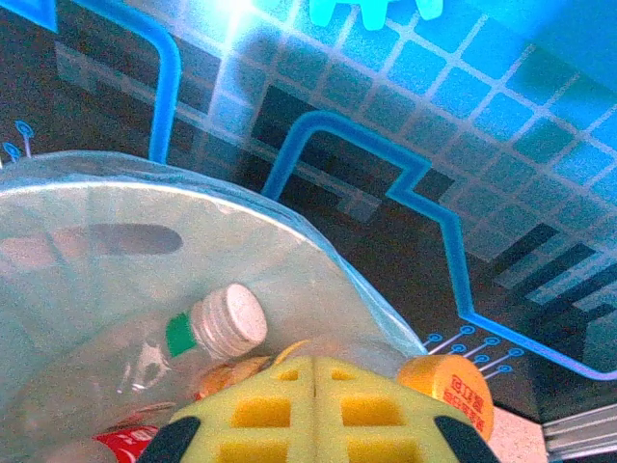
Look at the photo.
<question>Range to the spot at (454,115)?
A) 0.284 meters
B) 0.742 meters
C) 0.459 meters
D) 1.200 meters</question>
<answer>A)</answer>
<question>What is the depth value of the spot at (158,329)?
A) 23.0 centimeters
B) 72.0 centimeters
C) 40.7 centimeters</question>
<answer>A)</answer>
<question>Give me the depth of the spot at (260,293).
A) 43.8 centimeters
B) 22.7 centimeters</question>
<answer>B)</answer>
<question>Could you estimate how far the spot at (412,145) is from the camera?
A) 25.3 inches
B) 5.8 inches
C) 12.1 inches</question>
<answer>C)</answer>
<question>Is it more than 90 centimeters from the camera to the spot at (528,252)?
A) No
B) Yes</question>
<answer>A)</answer>
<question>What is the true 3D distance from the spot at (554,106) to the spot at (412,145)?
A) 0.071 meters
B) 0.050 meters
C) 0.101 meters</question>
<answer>C)</answer>
